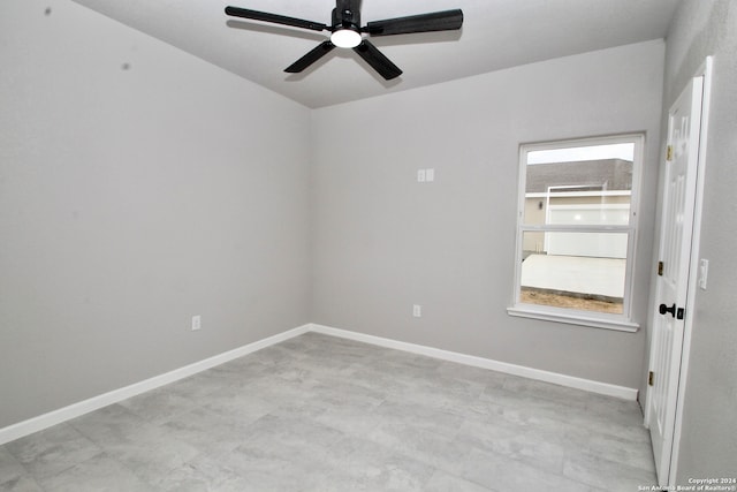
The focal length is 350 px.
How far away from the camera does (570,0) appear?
2.14 meters

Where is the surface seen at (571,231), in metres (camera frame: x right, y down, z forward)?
(1.73, -0.13, 2.94)

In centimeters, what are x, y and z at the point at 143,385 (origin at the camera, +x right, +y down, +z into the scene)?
(-176, 109, 271)

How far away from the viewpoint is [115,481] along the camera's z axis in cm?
177

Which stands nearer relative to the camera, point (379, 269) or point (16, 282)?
point (16, 282)

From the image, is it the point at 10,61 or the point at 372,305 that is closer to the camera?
the point at 10,61

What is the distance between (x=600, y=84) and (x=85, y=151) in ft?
12.4

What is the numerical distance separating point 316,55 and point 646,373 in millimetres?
3139

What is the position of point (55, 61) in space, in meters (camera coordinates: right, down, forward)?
(-1.97, -1.16, 2.18)

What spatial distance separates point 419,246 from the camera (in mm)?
3564

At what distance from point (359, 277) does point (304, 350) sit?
1.00 meters

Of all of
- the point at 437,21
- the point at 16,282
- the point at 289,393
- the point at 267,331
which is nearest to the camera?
the point at 437,21

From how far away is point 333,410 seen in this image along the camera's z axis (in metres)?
2.49

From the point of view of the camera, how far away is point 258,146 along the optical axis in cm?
357

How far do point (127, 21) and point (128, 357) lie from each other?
2.45 m

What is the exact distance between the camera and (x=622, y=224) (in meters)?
2.77

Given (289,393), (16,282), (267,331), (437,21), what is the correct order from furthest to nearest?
(267,331) > (289,393) > (16,282) > (437,21)

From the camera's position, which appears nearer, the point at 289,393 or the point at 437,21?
the point at 437,21

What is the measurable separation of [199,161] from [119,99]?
0.71 m

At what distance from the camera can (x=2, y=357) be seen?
204cm

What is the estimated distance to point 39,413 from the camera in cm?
219

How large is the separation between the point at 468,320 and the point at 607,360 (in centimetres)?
113

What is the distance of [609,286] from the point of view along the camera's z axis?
9.42ft
